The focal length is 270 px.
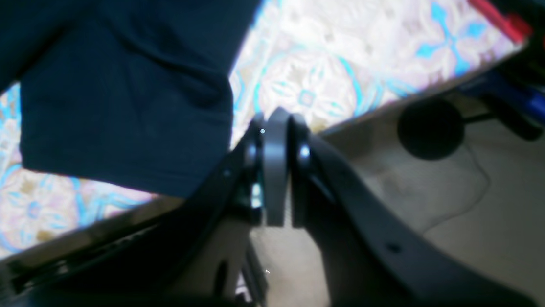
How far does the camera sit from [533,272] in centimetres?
95.8

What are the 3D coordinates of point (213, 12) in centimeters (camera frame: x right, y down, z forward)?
(-5.0, -11.9, 22.5)

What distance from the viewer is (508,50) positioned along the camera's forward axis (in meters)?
0.210

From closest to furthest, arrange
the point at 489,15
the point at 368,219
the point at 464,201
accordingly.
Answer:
the point at 368,219 → the point at 489,15 → the point at 464,201

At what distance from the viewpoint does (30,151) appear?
0.763 ft

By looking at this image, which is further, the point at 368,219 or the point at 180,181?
the point at 180,181

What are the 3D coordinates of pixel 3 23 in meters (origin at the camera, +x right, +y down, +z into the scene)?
(-0.235, -0.114, 0.236)

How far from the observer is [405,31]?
8.51 inches

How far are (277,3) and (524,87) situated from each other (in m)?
0.244

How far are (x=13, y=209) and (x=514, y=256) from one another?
4.521 feet

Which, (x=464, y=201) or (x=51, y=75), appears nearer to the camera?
(x=51, y=75)

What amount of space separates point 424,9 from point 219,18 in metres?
0.172

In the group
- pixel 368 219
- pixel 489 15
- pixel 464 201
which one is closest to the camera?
pixel 368 219

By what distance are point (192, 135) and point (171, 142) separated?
0.73 inches

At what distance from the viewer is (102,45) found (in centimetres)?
23.1

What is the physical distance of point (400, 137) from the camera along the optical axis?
0.984m

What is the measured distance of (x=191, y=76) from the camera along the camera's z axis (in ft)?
0.740

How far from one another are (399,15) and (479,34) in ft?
0.219

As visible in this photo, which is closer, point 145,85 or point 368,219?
point 368,219

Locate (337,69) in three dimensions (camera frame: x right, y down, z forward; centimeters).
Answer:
(5.4, -7.0, 22.0)

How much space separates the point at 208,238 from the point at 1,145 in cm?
28.0

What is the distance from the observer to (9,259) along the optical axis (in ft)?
0.781

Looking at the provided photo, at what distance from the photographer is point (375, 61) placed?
218mm
